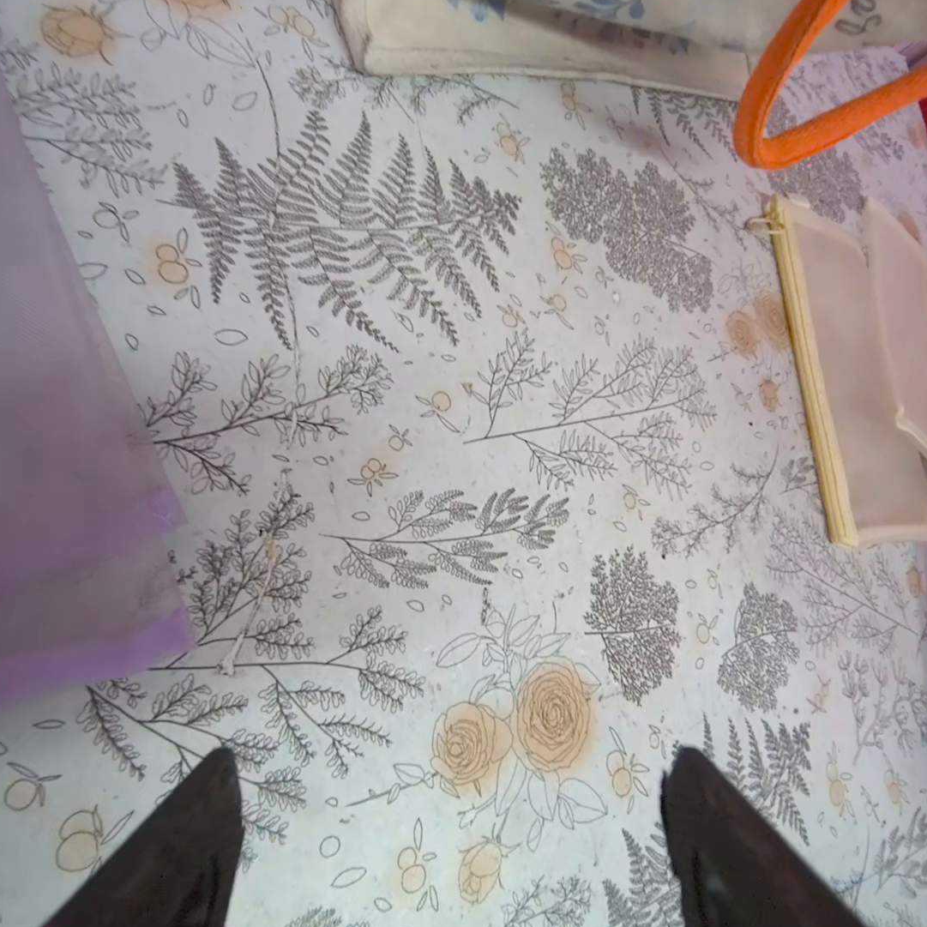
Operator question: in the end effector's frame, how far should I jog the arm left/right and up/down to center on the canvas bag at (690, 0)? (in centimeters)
10.1 cm right / 13.7 cm up
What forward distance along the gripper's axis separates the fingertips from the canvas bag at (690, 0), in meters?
Approx. 0.248 m
